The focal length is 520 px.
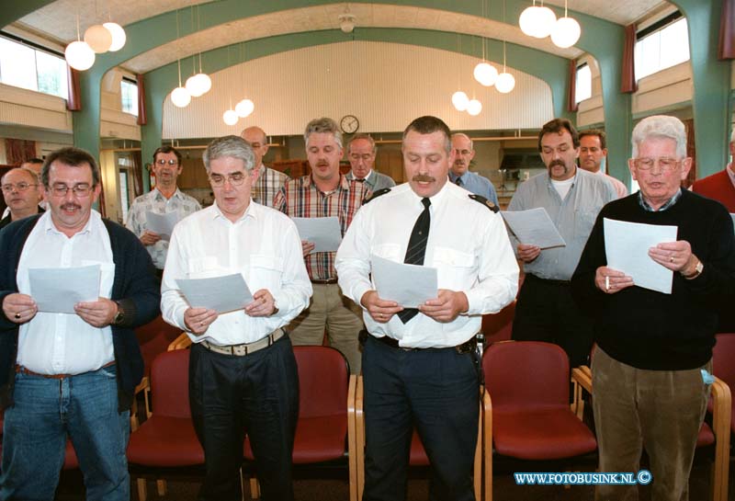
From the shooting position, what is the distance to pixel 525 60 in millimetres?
12555

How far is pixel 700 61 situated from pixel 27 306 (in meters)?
8.61

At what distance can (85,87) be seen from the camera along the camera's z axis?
34.7 feet

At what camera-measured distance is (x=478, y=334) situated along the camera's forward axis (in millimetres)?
2197

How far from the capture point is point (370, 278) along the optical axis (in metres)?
2.38

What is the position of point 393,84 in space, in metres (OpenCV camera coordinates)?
(0.66, -4.17, 13.05)

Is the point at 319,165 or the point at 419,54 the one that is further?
the point at 419,54

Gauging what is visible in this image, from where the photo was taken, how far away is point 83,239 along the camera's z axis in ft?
6.73

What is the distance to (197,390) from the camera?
2.12 m

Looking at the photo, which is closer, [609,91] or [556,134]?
[556,134]

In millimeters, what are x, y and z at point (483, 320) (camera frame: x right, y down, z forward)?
(814, 489, 3643)

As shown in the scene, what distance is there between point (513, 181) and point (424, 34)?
14.5 ft

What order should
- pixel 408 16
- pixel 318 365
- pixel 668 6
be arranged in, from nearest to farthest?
1. pixel 318 365
2. pixel 668 6
3. pixel 408 16

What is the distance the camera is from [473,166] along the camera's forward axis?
13.9 meters

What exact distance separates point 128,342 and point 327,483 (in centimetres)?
146

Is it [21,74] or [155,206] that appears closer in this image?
[155,206]

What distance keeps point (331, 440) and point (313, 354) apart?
0.47m

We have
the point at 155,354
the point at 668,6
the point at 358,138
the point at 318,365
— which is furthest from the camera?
the point at 668,6

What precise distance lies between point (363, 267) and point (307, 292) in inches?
10.5

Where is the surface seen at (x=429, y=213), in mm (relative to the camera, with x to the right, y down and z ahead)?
(255, -151, 2139)

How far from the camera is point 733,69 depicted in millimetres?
7137

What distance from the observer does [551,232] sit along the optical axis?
2779mm

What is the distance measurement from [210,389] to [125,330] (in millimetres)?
426
